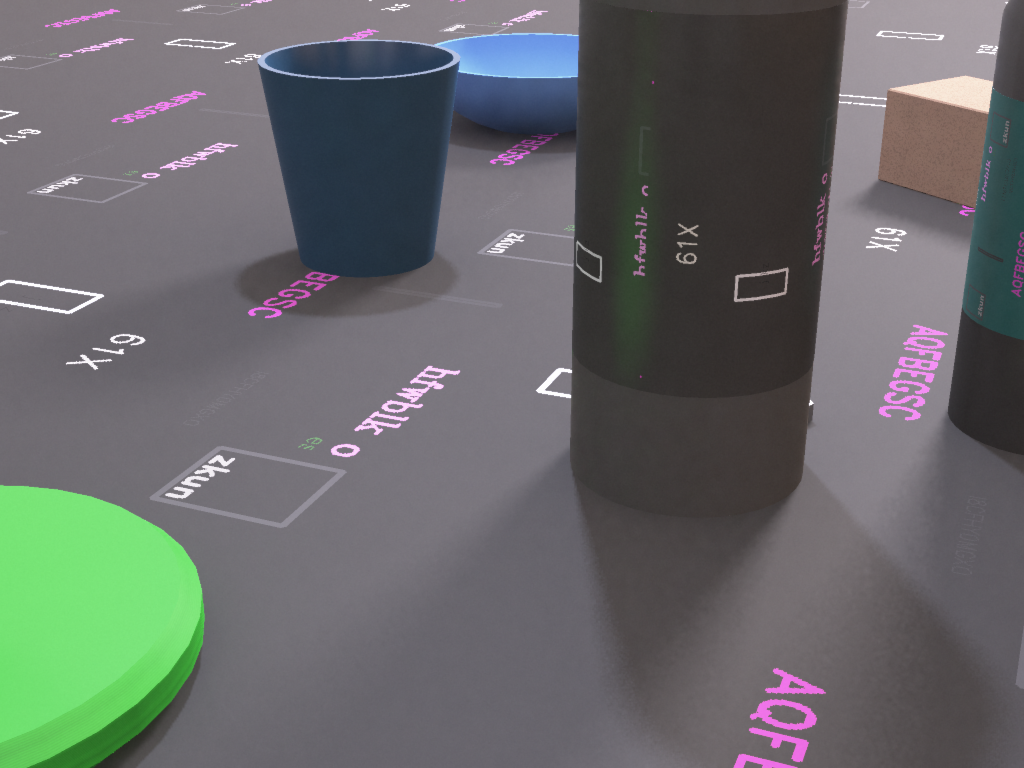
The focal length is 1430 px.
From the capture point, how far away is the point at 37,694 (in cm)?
32.4

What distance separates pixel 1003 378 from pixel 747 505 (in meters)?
0.103

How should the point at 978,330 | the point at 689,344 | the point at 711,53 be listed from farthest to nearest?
the point at 978,330
the point at 689,344
the point at 711,53

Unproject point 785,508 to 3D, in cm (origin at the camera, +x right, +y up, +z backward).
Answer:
(8.4, -3.8, -44.1)

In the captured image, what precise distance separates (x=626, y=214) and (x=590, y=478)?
9.0 cm

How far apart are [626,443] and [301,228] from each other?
0.254m

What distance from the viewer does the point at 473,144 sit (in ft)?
2.783

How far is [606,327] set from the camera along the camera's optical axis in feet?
1.395

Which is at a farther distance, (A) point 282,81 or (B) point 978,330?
(A) point 282,81

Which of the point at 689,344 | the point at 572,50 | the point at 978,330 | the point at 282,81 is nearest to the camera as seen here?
the point at 689,344

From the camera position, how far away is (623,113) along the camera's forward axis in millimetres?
397

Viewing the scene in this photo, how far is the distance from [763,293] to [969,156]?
1.198ft

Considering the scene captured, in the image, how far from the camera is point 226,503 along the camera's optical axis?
17.45 inches

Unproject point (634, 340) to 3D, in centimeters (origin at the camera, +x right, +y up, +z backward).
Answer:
(3.6, 1.3, -41.9)

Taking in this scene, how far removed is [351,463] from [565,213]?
28.9cm

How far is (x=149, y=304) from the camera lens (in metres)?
0.602

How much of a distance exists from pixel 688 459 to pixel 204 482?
15.3cm

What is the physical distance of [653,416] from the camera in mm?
426

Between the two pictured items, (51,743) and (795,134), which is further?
(795,134)

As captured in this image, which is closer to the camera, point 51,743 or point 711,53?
point 51,743

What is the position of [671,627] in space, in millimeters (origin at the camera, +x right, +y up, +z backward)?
(42, -65, -381)

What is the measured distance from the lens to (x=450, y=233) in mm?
692

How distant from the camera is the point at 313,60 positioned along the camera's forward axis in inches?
25.86
